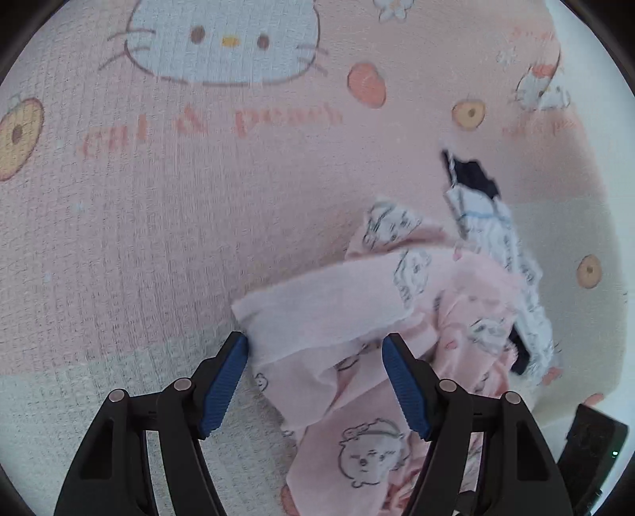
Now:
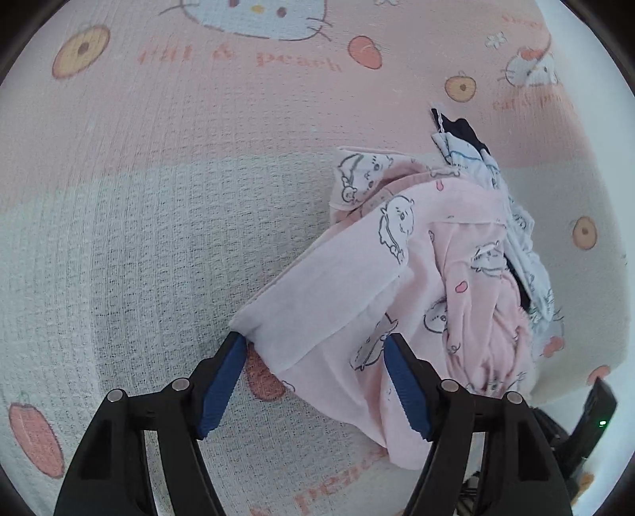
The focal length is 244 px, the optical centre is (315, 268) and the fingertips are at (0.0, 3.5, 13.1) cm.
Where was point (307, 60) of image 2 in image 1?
[300, 113]
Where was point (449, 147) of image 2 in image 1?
[463, 205]
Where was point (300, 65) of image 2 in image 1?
[292, 123]
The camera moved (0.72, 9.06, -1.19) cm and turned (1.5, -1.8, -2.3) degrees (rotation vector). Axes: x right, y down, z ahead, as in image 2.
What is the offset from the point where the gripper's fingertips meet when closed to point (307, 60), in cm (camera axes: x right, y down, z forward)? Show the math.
Same point in image 1: (300, 113)
Lens distortion: too large to triangulate
Depth ≈ 17.9 cm
Right of the camera ≈ -0.8 cm
Down from the camera ≈ -21.0 cm
Offset = (right, down, depth) − fingertips = (-0.8, -21.0, 17.9) − (0.0, 3.5, 13.1) = (-0.8, -24.5, 4.8) cm
Between the fingers? no
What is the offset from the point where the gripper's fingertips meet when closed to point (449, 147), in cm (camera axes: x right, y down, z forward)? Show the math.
Same point in image 1: (463, 205)
Lens distortion: too large to triangulate
Depth ≈ 22.1 cm
Right of the camera ≈ 15.3 cm
Down from the camera ≈ -13.8 cm
Offset = (right, down, depth) − fingertips = (15.3, -13.8, 22.1) − (0.0, 3.5, 13.1) = (15.3, -17.3, 9.0) cm
Between the fingers? no
